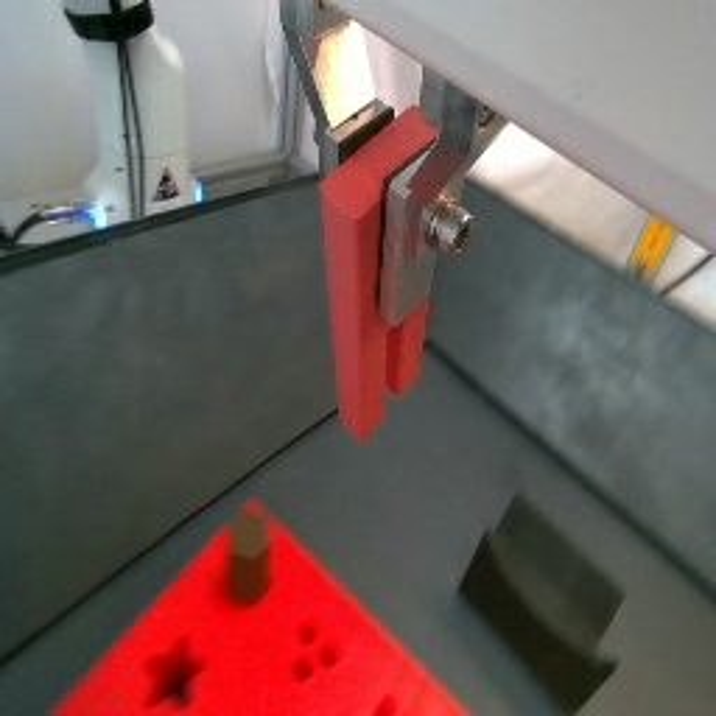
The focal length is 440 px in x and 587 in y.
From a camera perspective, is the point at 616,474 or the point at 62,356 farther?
the point at 616,474

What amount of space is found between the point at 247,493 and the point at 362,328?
355 mm

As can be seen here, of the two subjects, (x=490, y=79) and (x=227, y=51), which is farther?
(x=227, y=51)

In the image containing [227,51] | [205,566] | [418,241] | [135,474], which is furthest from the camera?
[227,51]

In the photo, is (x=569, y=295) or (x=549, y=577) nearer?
(x=549, y=577)

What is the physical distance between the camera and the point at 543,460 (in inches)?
22.18

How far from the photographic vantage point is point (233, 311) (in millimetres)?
463

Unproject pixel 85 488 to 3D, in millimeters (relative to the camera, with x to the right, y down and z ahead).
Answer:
(-223, 80, 366)

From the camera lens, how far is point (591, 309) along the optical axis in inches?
23.00

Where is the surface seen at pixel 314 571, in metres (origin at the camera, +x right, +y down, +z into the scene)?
(-0.029, 0.131, 0.361)

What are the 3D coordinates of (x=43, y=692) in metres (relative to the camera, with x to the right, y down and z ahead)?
(-0.226, 0.184, 0.321)

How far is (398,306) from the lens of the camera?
0.13 metres

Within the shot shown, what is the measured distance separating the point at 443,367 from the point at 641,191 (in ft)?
1.93

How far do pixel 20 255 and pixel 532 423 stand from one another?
572mm

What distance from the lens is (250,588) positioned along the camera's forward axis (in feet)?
1.06

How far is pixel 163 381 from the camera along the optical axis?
1.356 feet

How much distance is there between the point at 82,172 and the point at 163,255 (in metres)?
0.52

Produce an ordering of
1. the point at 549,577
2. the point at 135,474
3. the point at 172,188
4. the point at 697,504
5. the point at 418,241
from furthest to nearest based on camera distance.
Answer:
the point at 172,188 > the point at 697,504 > the point at 549,577 > the point at 135,474 > the point at 418,241

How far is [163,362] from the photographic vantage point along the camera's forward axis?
0.41 meters

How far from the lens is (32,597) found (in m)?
0.34

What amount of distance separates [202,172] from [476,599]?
2.707 ft

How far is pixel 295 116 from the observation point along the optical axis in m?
1.03

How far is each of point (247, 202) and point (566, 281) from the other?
43.3 cm
